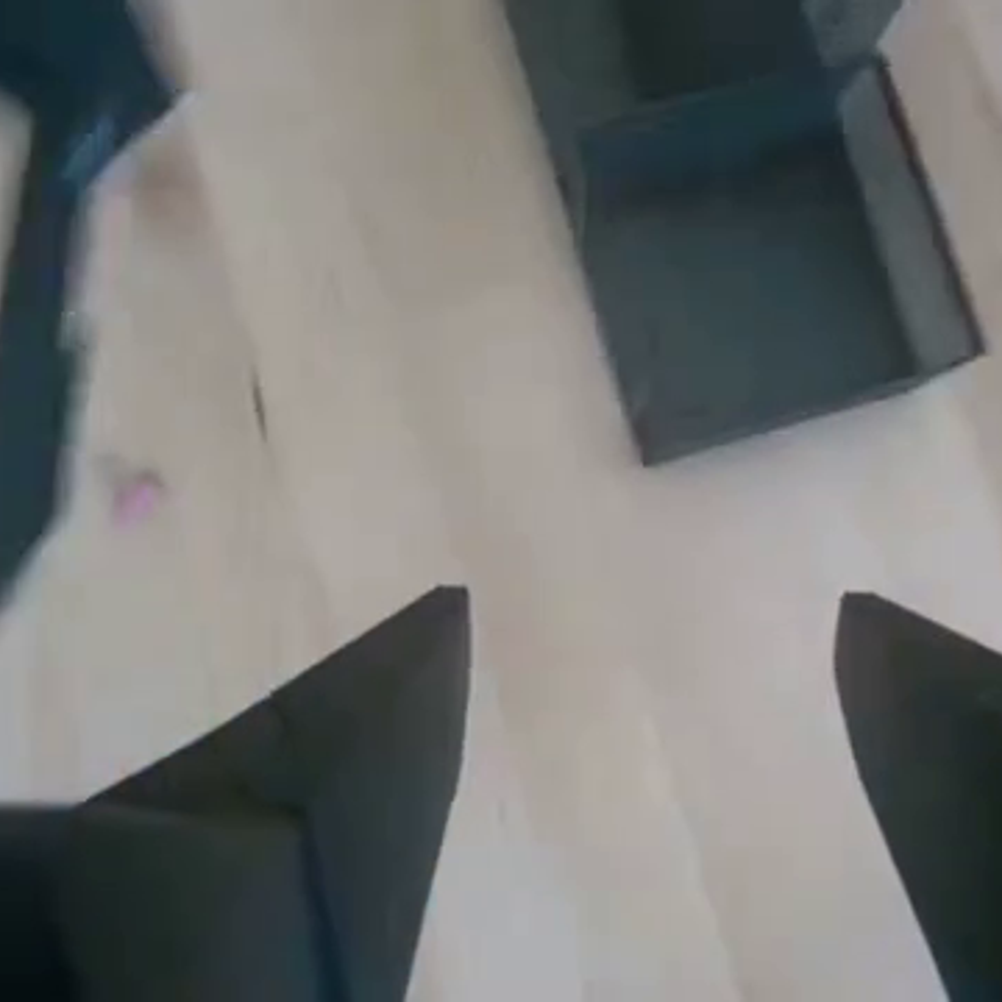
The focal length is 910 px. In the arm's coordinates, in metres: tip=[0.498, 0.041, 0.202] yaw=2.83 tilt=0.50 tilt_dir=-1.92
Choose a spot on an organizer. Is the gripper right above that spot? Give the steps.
Organizer: pixel (758, 254)
Spot straight below the gripper: (589, 637)
Offset right in the picture ≈ 0.060 m
Offset up in the picture ≈ 0.135 m
Picture right, in the arm's axes = (cos(yaw), sin(yaw)) = (cos(2.83), sin(2.83)) = (-0.952, 0.307)
Picture up, in the arm's axes = (-sin(yaw), cos(yaw)) = (-0.307, -0.952)
Move = offset right * picture right + offset up * picture up = 0.060 * (-0.952, 0.307) + 0.135 * (-0.307, -0.952) = (-0.099, -0.110) m
Target = tip + move = (0.498, 0.041) + (-0.099, -0.110) = (0.399, -0.069) m
Distance to move = sqrt((-0.099)^2 + (-0.110)^2) = 0.148 m
Lined up (within 0.02 m)? 0.148 >= 0.02, so no
